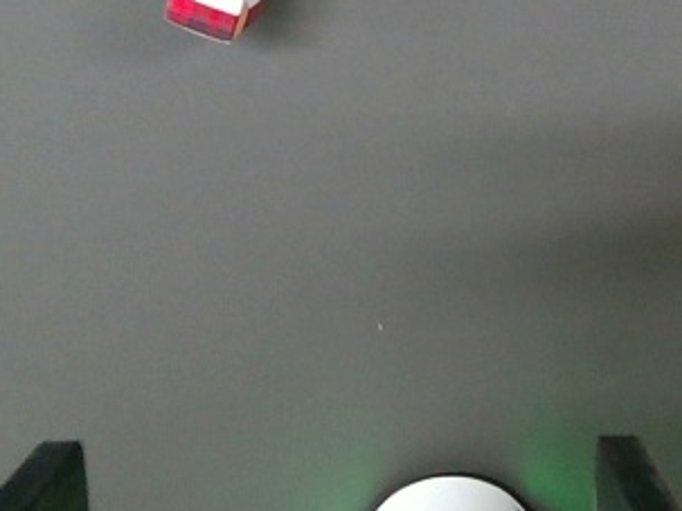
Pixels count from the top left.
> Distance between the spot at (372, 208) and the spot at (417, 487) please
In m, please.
0.251 m
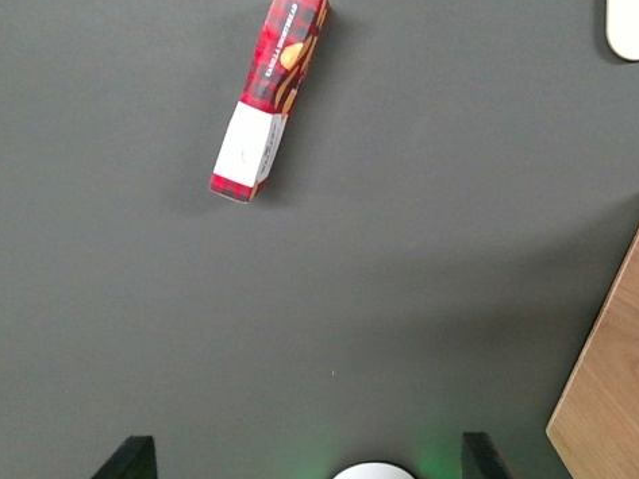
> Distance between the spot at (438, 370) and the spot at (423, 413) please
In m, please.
0.068 m
